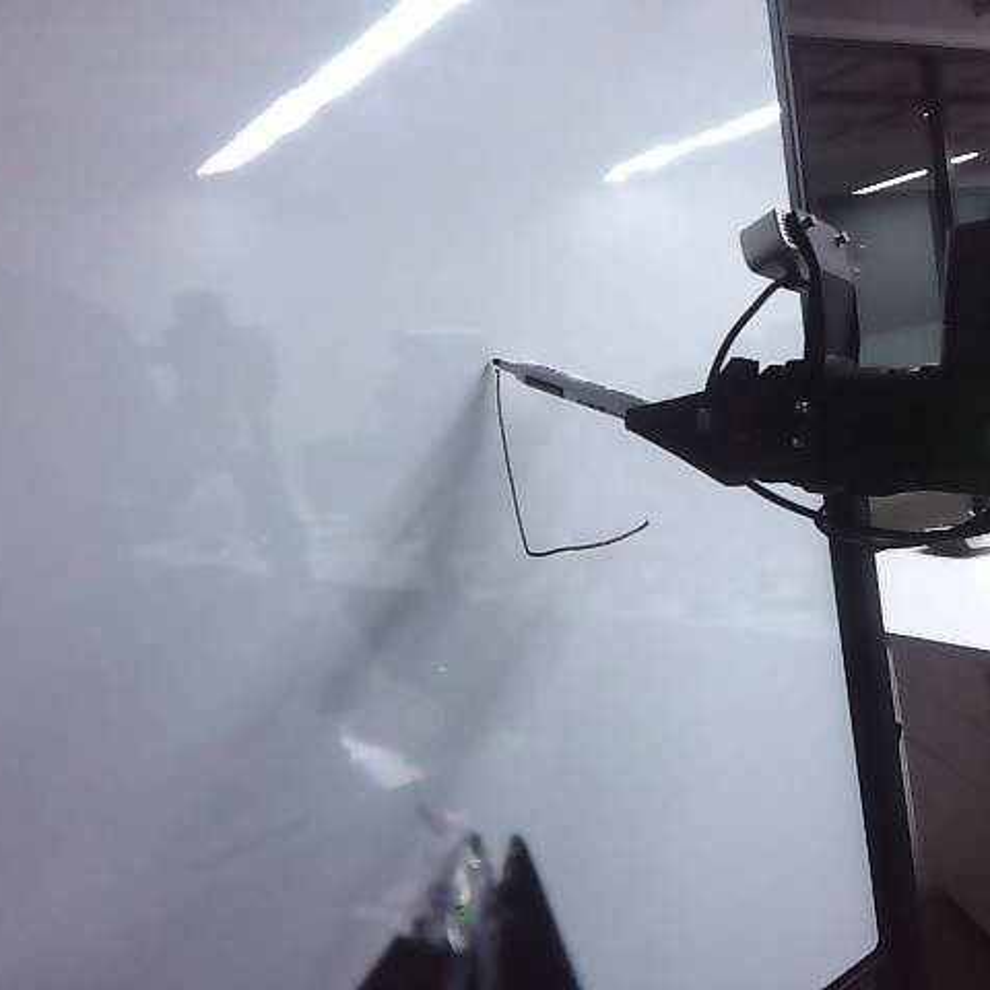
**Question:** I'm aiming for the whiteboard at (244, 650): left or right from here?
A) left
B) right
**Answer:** A

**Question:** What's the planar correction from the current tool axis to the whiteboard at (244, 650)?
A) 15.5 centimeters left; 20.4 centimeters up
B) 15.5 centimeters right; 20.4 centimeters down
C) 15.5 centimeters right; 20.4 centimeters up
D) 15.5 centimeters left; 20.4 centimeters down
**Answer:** D

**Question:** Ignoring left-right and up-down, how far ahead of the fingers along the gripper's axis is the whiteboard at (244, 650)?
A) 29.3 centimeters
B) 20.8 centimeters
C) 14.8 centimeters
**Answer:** A

